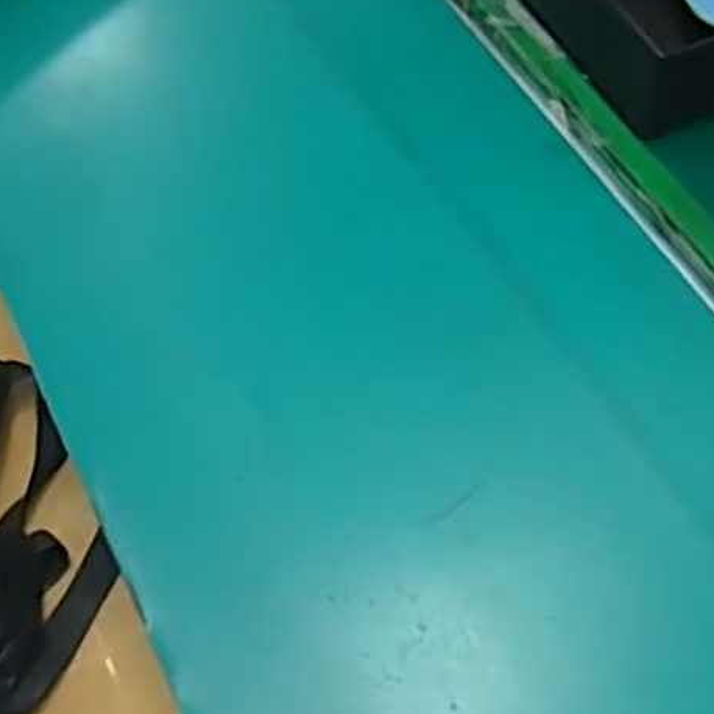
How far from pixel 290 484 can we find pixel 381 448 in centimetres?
4.3

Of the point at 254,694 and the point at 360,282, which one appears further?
the point at 360,282

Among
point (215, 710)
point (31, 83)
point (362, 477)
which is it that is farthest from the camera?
point (31, 83)

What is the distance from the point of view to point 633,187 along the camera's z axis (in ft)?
1.680

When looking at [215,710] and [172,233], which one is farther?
[172,233]

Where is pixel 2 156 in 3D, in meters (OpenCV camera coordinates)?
(-0.188, -0.106, 0.585)

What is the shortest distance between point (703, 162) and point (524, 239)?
102mm

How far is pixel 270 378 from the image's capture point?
484 mm

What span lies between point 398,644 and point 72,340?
220 mm

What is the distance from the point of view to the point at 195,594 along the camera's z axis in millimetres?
428

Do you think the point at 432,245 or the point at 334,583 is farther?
the point at 432,245

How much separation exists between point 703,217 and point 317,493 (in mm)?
235

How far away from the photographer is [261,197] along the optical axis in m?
0.552

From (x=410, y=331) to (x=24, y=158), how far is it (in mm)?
239

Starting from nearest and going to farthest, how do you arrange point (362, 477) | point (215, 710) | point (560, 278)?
point (215, 710), point (362, 477), point (560, 278)

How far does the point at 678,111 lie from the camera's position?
51.4 centimetres

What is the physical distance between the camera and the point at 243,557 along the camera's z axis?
17.15 inches

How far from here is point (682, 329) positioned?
18.52 inches

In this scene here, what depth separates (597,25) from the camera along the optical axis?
1.737 ft

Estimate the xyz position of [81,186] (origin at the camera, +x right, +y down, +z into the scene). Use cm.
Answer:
(-14.2, -8.9, 56.6)

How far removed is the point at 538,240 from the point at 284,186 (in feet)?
0.463

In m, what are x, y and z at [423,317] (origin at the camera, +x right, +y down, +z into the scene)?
(0.034, -0.019, 0.496)

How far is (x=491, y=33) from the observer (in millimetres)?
587
